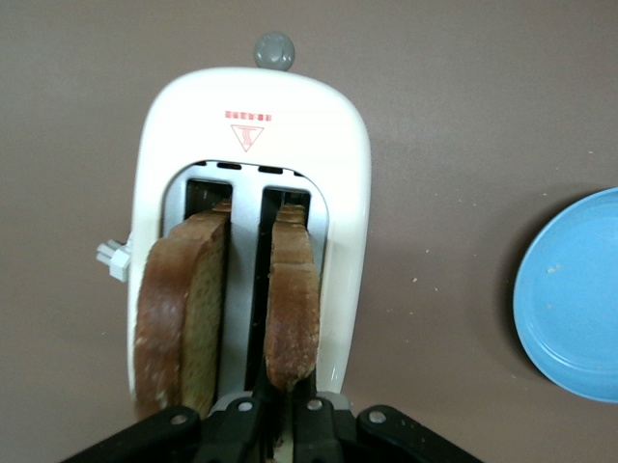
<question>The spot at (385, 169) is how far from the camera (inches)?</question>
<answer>13.6 in.</answer>
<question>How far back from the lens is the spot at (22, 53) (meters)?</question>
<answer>0.345 m.</answer>
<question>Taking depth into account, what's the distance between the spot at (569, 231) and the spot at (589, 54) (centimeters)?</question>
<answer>15.5 cm.</answer>
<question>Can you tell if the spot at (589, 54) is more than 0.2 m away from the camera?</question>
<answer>Yes.</answer>
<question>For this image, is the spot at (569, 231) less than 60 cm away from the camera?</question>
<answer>Yes.</answer>
